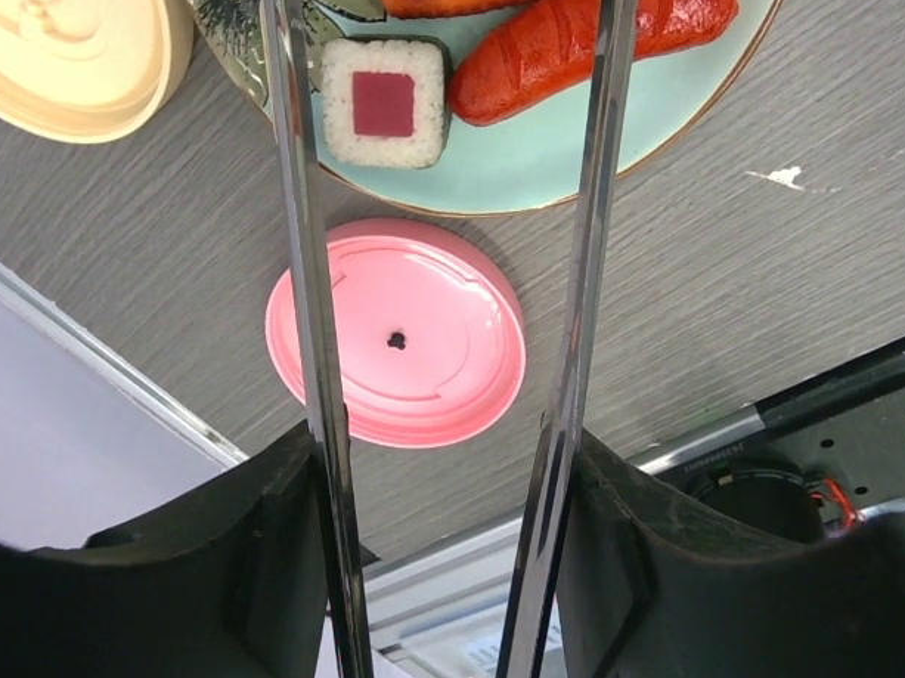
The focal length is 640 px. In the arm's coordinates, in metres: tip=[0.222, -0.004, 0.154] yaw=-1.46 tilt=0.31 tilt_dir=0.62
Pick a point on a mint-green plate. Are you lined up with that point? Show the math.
Mint-green plate: pixel (507, 167)
Spot straight below the gripper: (494, 213)
Offset right in the image: about 0.004 m
Offset up in the image: about 0.017 m
Image right, in the arm's axes = (cos(yaw), sin(yaw)) = (cos(-1.46), sin(-1.46)) = (0.111, -0.994)
Image up, in the arm's axes = (-sin(yaw), cos(yaw)) = (0.994, 0.111)
Move = offset right * image right + offset up * image up = 0.004 * (0.111, -0.994) + 0.017 * (0.994, 0.111) = (0.017, -0.002) m
New position = tip + move = (0.222, -0.004) + (0.017, -0.002) = (0.239, -0.006) m
Distance to move = sqrt(0.017^2 + (-0.002)^2) = 0.017 m
Lined up (within 0.02 m)? 0.017 < 0.02, so yes
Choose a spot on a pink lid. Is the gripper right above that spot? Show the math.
Pink lid: pixel (428, 315)
Spot straight below the gripper: (494, 213)
Offset right in the image: about -0.031 m
Offset up in the image: about -0.061 m
Image right, in the arm's axes = (cos(yaw), sin(yaw)) = (cos(-1.46), sin(-1.46)) = (0.111, -0.994)
Image up, in the arm's axes = (-sin(yaw), cos(yaw)) = (0.994, 0.111)
Move = offset right * image right + offset up * image up = -0.031 * (0.111, -0.994) + (-0.061) * (0.994, 0.111) = (-0.064, 0.024) m
New position = tip + move = (0.222, -0.004) + (-0.064, 0.024) = (0.158, 0.020) m
Distance to move = sqrt((-0.064)^2 + 0.024^2) = 0.068 m
Lined up (within 0.02 m)? 0.068 >= 0.02, so no
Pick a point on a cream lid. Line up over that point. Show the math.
Cream lid: pixel (64, 52)
Spot straight below the gripper: (494, 213)
Offset right in the image: about -0.169 m
Offset up in the image: about 0.053 m
Image right, in the arm's axes = (cos(yaw), sin(yaw)) = (cos(-1.46), sin(-1.46)) = (0.111, -0.994)
Image up, in the arm's axes = (-sin(yaw), cos(yaw)) = (0.994, 0.111)
Move = offset right * image right + offset up * image up = -0.169 * (0.111, -0.994) + 0.053 * (0.994, 0.111) = (0.034, 0.174) m
New position = tip + move = (0.222, -0.004) + (0.034, 0.174) = (0.256, 0.170) m
Distance to move = sqrt(0.034^2 + 0.174^2) = 0.177 m
Already lined up (within 0.02 m)? 0.177 >= 0.02, so no
